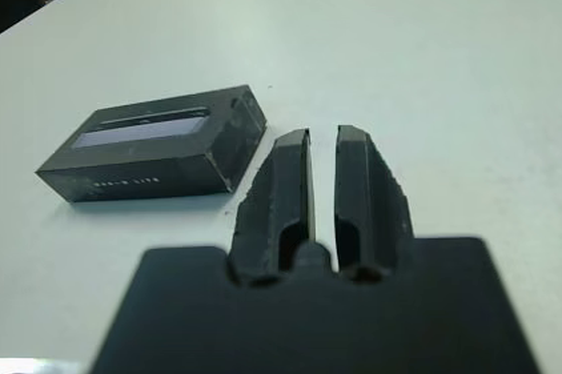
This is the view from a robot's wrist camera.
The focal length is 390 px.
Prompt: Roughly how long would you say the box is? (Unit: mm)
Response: 123mm.

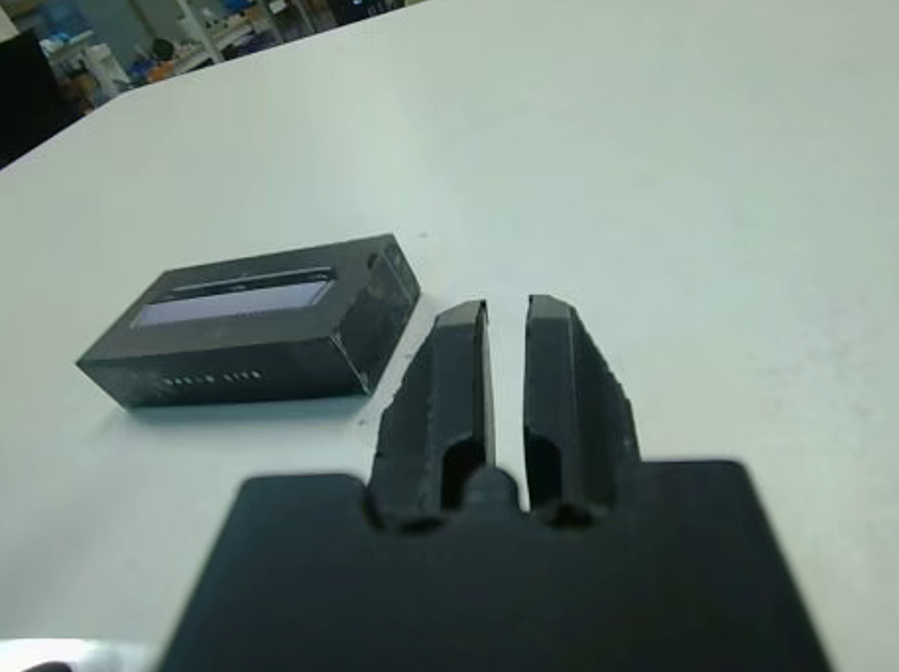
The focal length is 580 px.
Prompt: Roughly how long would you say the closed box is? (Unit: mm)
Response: 122mm.

